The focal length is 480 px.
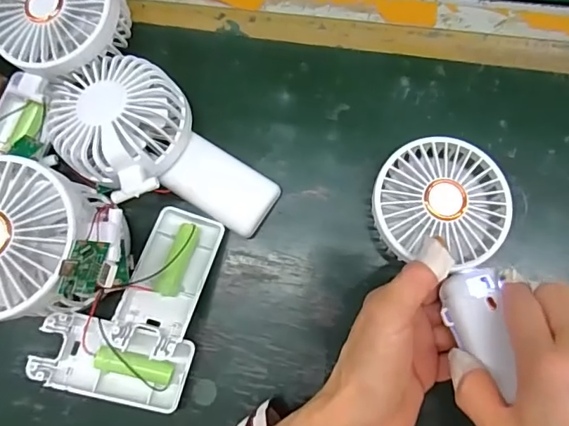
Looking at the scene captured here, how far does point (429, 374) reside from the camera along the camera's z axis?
29.8 cm

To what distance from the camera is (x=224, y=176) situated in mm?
349

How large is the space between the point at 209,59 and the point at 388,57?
13.8 cm

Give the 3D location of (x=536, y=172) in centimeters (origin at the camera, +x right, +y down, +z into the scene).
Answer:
(18.8, -3.1, 33.8)

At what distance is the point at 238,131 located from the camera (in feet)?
1.168

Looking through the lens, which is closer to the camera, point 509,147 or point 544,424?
point 544,424

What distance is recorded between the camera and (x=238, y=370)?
0.337 meters

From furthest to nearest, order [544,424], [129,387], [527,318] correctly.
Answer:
[129,387] > [527,318] > [544,424]

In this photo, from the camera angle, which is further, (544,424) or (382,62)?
(382,62)

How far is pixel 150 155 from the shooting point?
0.320m

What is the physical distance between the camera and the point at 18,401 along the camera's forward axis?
13.61 inches

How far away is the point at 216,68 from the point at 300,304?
0.615 ft

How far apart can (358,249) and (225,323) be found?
0.348 ft

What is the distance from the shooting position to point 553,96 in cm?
34.6

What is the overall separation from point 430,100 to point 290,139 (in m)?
0.111

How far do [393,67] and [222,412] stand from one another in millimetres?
275

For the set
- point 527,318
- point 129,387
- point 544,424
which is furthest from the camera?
point 129,387

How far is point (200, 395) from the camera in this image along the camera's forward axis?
336mm

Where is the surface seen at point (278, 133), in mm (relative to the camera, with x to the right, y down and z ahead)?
(-3, -60, 355)

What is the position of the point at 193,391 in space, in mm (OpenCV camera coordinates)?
(-59, 118, 336)

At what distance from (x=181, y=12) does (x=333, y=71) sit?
0.422ft

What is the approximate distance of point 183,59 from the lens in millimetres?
370
